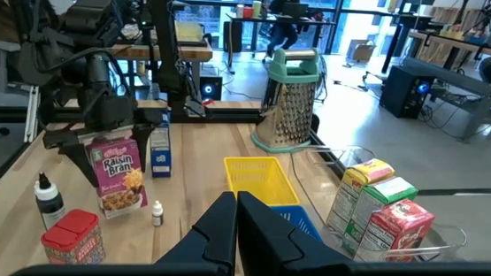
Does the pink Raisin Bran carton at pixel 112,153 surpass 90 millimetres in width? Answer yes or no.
no

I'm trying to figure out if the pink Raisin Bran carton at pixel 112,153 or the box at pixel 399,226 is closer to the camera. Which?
The box, I think.

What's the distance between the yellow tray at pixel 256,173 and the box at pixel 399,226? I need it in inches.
About 11.7 inches apart.

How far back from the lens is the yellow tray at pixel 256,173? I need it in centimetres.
The yellow tray at pixel 256,173 sits about 60.4 centimetres away.

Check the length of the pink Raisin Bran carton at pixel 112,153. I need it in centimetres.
Best guess, 12.7 centimetres.

